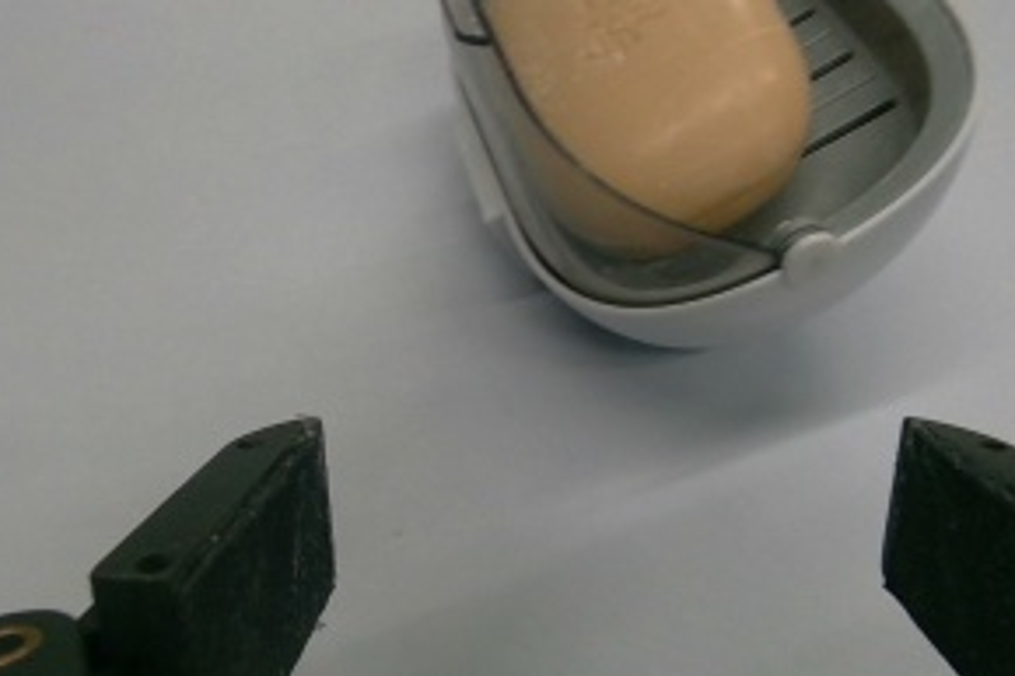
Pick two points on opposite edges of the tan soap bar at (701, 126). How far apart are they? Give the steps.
True size ≈ 5.0 cm
Edge pixels: (544, 126), (806, 126)
Size in pixels = 806 - 544 = 262 px
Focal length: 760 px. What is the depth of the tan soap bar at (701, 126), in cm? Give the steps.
Depth = focal length × true size / size in pixels = 760 × 5.0 / 262 = 14.5 cm
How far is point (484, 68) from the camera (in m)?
0.162
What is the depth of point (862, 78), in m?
0.158
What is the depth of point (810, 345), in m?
0.171
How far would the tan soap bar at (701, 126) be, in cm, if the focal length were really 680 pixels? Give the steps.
Depth = focal length × true size / size in pixels = 680 × 5.0 / 262 = 13.0 cm
